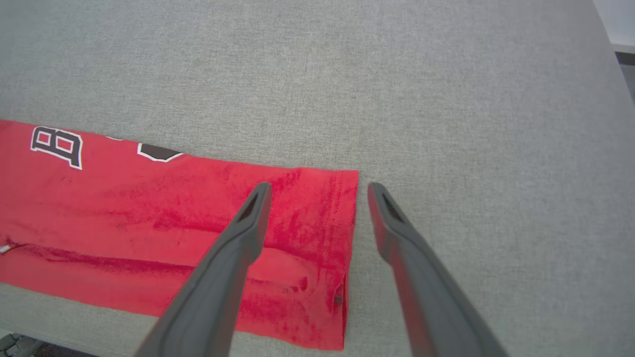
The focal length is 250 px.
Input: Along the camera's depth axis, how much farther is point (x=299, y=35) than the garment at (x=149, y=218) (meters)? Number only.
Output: 0.047
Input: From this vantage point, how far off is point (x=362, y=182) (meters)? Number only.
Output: 0.193
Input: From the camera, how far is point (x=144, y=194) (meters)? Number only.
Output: 0.190
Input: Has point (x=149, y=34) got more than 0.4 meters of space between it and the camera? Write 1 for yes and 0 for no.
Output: 0
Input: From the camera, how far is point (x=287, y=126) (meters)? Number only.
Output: 0.207
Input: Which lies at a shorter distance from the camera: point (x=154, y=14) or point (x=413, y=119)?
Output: point (x=413, y=119)
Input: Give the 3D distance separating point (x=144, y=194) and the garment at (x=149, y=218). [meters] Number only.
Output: 0.020
